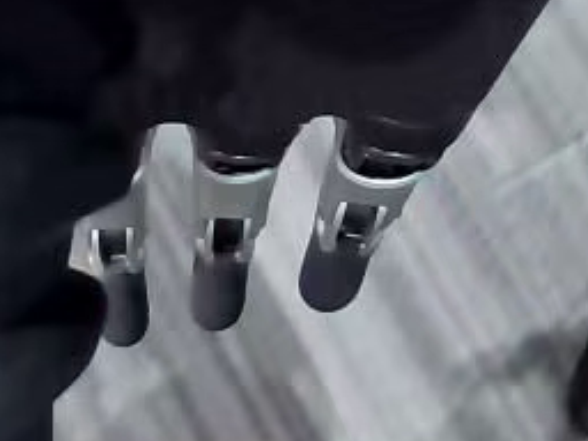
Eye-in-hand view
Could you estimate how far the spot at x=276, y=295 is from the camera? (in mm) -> About 633 millimeters.
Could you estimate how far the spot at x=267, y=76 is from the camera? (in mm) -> About 87 millimeters.
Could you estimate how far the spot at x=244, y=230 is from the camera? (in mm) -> About 173 millimeters.
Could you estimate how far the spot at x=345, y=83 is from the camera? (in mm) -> About 95 millimeters.
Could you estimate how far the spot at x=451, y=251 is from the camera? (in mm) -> About 616 millimeters.
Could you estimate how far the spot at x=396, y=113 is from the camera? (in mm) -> About 108 millimeters.
